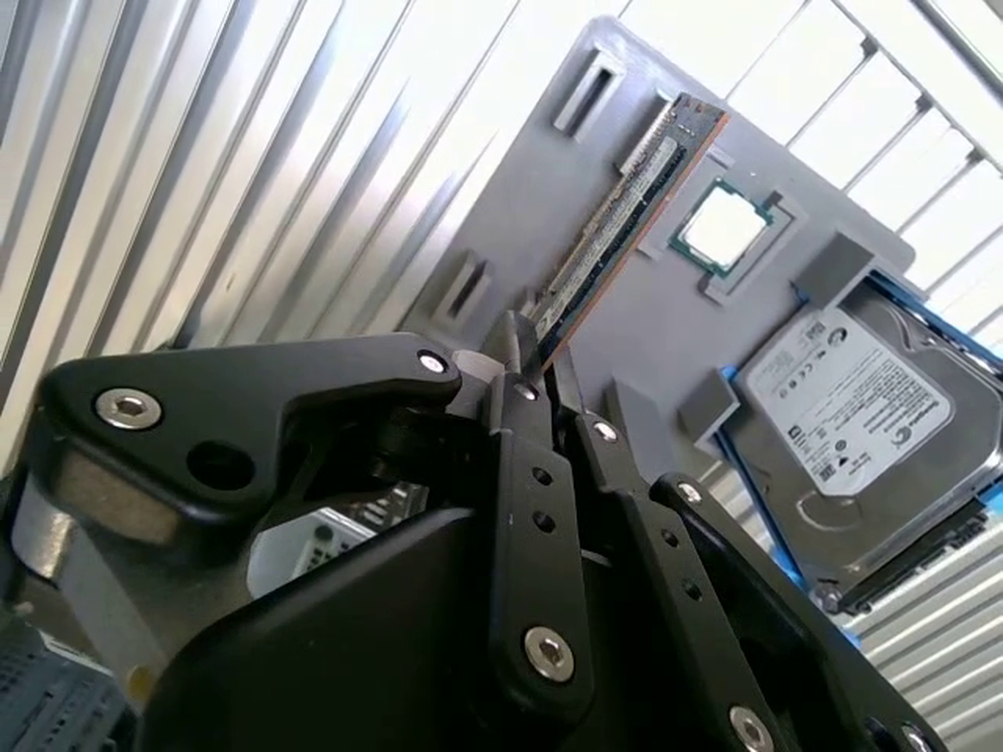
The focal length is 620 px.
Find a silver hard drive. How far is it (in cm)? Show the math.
Position in the image: (865, 430)
Endpoints: (766, 507), (970, 359)
Apparent size = sqrt((970 - 766)^2 + (507 - 359)^2) = 252 px
Physical size ≈ 9.8 cm
Distance = focal length * physical size / apparent size = 620 * 9.8 / 252 = 24.1 cm
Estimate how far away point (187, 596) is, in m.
0.062
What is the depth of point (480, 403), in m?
0.116
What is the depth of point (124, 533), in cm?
6.2
